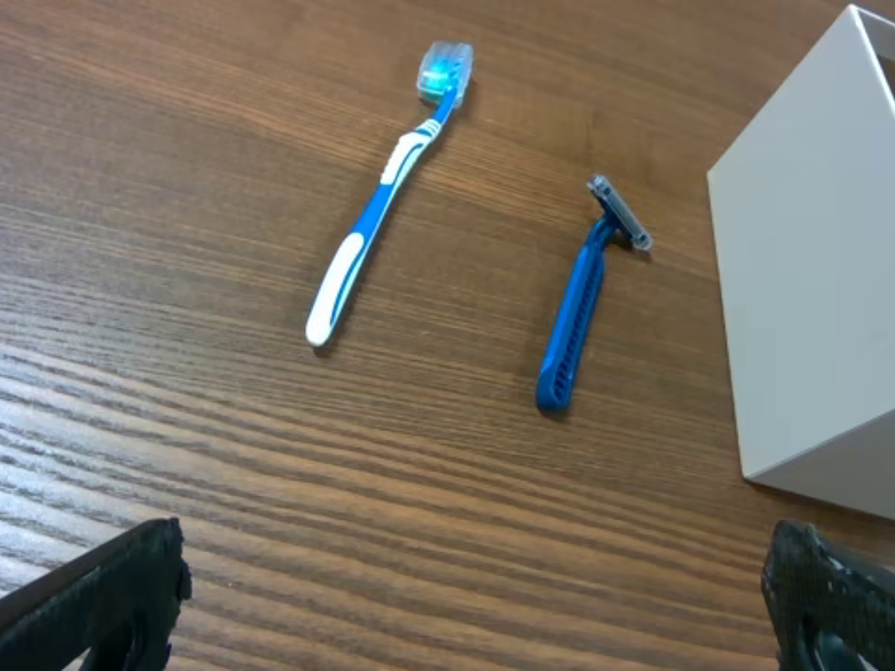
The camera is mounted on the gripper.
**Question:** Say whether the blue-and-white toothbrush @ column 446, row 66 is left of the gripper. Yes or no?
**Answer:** yes

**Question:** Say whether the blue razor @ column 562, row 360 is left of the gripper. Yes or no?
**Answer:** no

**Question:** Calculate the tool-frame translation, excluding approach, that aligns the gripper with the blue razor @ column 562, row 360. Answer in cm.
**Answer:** right 3.3; down 3.8

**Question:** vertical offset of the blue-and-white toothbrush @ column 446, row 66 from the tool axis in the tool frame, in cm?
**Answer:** up 6.1

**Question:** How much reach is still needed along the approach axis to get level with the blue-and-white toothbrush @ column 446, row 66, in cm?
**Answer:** 25.9

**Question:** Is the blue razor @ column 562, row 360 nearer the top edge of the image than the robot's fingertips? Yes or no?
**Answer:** yes

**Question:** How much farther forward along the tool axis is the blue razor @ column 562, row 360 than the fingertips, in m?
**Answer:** 0.133

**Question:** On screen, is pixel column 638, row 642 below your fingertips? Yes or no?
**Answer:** yes

